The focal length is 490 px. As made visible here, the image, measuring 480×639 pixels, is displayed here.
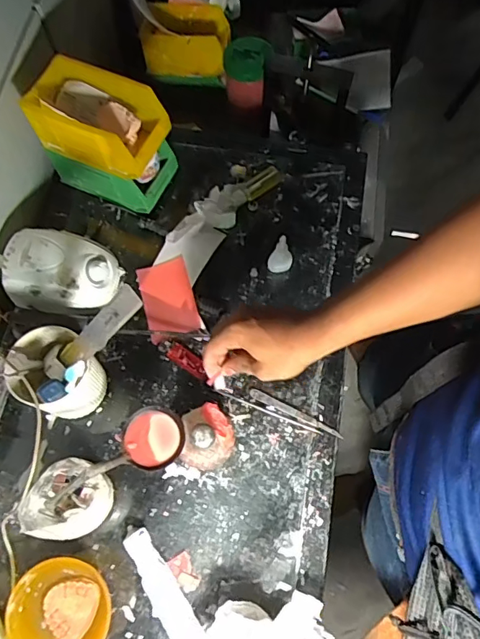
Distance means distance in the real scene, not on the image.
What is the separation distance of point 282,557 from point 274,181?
536 mm

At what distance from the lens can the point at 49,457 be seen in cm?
64.1

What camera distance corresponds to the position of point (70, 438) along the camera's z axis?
25.50 inches

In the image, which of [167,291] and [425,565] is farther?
[167,291]

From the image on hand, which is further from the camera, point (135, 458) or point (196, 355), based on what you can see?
point (196, 355)

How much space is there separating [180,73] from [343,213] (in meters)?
0.456

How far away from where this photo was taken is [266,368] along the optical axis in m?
0.507

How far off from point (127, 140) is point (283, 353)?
0.388 meters

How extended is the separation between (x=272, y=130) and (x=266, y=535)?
2.523 ft

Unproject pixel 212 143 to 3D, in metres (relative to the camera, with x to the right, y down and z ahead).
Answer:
(-0.046, -0.293, 0.813)

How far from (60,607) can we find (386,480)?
15.38 inches

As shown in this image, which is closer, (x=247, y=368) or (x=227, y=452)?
(x=247, y=368)

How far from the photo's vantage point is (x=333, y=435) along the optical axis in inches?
25.45

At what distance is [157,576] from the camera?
0.572 metres

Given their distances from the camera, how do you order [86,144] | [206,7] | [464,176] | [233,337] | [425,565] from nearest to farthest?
1. [425,565]
2. [233,337]
3. [86,144]
4. [206,7]
5. [464,176]

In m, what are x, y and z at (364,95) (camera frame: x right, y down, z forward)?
(0.243, -0.438, 0.953)

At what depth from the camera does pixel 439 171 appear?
1.592m

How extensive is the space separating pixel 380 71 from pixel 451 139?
33.19 inches

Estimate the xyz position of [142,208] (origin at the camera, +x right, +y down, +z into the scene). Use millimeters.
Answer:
(-150, -171, 749)

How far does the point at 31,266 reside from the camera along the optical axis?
2.128ft

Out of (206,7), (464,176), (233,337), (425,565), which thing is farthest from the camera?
(464,176)

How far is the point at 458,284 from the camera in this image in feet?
1.395

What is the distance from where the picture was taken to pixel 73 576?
56.1 cm
